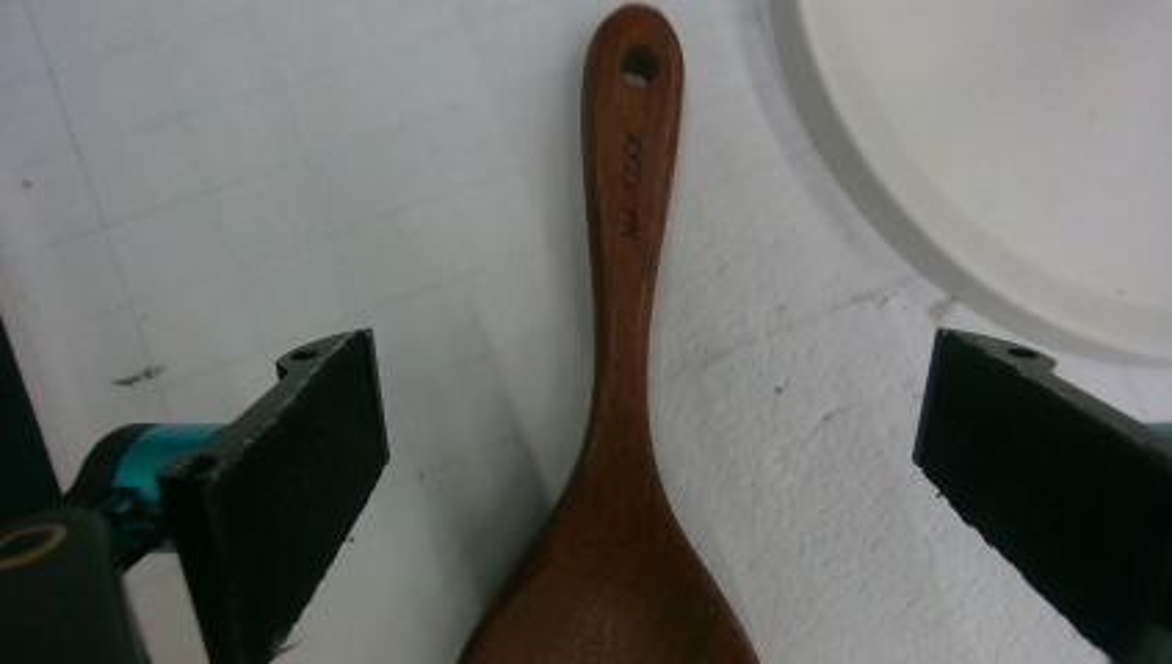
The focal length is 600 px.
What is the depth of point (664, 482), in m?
0.14
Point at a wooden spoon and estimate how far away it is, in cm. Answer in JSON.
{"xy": [612, 598], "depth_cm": 12.9}
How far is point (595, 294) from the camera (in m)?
0.14
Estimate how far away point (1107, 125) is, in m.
0.14
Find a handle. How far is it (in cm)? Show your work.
Position in the image: (631, 87)
Opposite edges: (588, 206), (665, 213)
Span in pixels = √((665 − 588)² + (213 − 206)²) = 77 px
Actual span ≈ 1.7 cm
Distance from the camera = focal length × actual span / span in pixels = 600 × 1.7 / 77 = 13.2 cm
